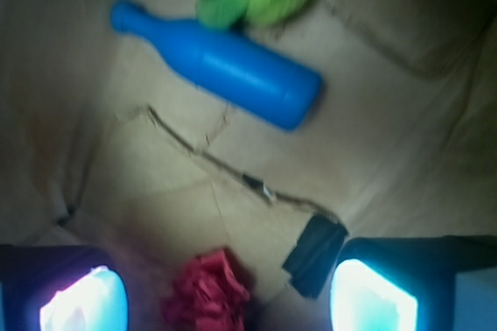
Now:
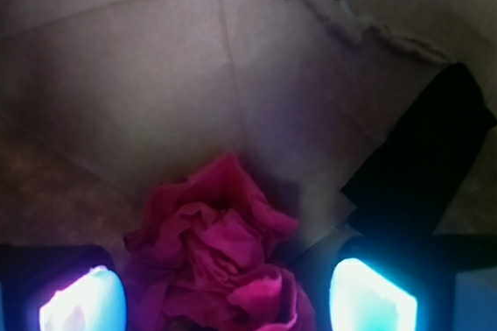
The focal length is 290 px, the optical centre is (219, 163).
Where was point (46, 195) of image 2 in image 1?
[137, 271]
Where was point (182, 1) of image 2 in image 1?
[197, 190]
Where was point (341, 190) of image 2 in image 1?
[282, 267]
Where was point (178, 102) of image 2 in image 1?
[198, 229]
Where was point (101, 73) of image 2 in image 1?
[163, 216]
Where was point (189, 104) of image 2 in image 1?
[203, 229]
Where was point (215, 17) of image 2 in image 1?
[211, 196]
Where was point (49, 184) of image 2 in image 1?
[138, 265]
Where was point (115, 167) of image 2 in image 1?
[169, 256]
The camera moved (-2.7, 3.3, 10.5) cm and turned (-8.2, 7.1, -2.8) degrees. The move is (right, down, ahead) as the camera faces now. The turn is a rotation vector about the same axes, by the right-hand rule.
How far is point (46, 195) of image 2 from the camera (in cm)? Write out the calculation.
Same point in image 1: (137, 271)
Lens distortion: small
With the camera's turn undone = (137, 271) rotated by (8.2, -7.1, 2.8) degrees = (97, 225)
Parallax in x = 97 - 46 = 51 px
Pixels from centre = 97 - 219 = -122 px
Depth = (focal length · move right - pixels from centre · move ahead) / parallax = (290 · (-2.7) - (-122) · 10.5) / 51 = (-783 - (-1281)) / 51 = 498 / 51 = 9.8 cm
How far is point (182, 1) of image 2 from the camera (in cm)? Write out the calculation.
Same point in image 1: (197, 190)
Lens distortion: small
With the camera's turn undone = (197, 190) rotated by (8.2, -7.1, 2.8) degrees = (160, 146)
Parallax in y = 146 - 1 = 145 px
Pixels from centre = 146 - 163 = -17 px
Depth = (focal length · move down - pixels from centre · move ahead) / parallax = (290 · 3.3 - (-17) · 10.5) / 145 = (957 - (-178.5)) / 145 = 1135.5 / 145 = 7.8 cm
